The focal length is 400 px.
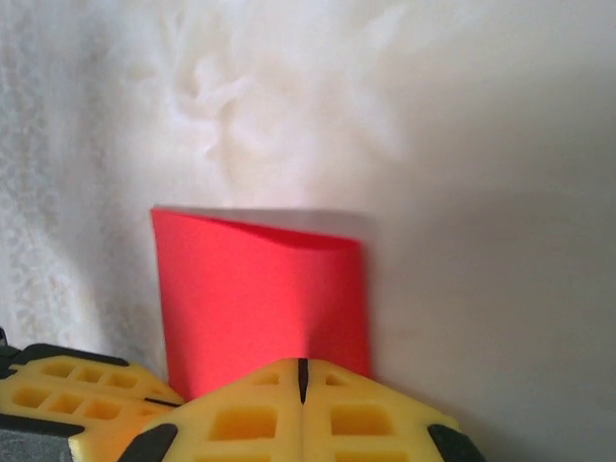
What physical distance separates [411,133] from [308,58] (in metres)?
0.030

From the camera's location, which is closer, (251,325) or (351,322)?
(351,322)

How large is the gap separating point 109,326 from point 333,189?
0.558 ft

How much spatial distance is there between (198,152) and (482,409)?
9.7 cm

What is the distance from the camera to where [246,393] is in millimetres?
73

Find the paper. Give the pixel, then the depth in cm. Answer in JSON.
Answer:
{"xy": [262, 287], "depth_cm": 10.2}

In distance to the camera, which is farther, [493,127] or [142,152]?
[142,152]

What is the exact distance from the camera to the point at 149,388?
0.501 feet

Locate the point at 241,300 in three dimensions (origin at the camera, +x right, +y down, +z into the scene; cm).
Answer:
(-1.8, 1.9, 11.0)

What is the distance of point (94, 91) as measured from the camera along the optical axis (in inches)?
6.72

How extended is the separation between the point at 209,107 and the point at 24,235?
30.4cm

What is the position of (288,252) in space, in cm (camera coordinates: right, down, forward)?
(-0.5, 0.5, 9.2)

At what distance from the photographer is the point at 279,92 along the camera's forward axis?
0.091 metres

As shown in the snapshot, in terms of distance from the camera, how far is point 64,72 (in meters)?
0.196

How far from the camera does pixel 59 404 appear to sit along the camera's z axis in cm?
13.3

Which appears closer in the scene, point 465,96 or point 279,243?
point 465,96

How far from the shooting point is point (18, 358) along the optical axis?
0.492ft

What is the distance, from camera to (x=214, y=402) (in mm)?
70
